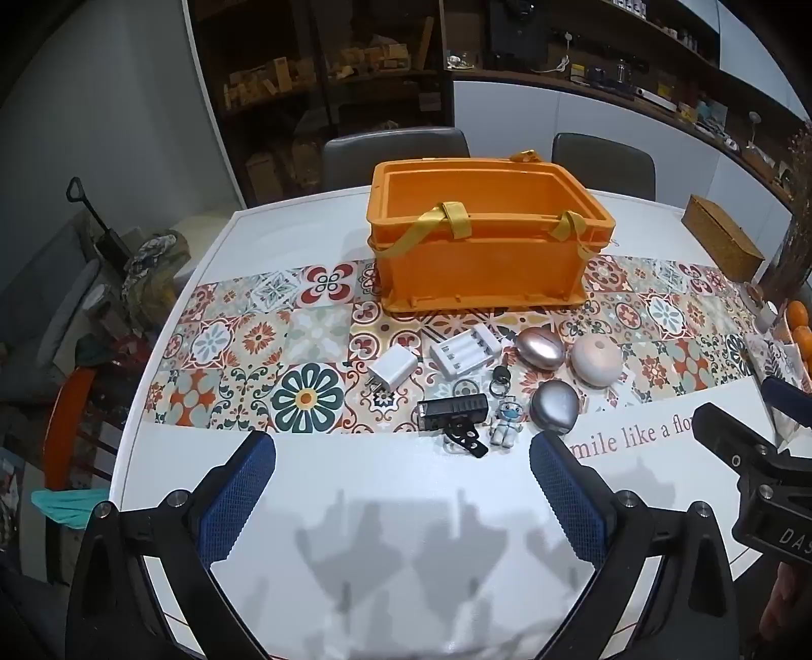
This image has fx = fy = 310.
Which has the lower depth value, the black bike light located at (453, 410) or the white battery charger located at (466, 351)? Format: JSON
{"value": "black bike light"}
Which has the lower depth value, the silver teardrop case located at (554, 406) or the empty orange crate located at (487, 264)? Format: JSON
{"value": "silver teardrop case"}
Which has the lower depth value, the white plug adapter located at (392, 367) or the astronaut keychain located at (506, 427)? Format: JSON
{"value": "astronaut keychain"}
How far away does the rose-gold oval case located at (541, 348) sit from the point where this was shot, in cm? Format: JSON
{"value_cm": 33.5}
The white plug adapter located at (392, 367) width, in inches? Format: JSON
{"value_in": 1.5}
